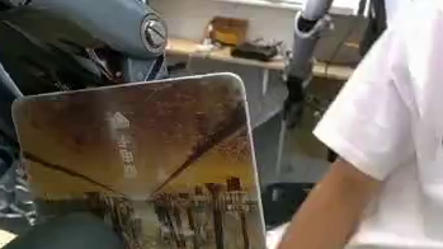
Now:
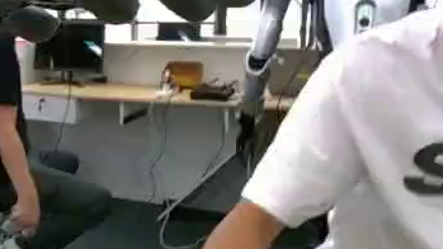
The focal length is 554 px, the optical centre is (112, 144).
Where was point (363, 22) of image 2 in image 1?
out of view
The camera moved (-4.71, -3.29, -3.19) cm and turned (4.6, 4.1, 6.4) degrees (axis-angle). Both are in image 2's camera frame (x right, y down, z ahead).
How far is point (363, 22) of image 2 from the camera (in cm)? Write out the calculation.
Match in image 1: out of view, so can't triangulate
Estimated depth ≈ 174.8 cm
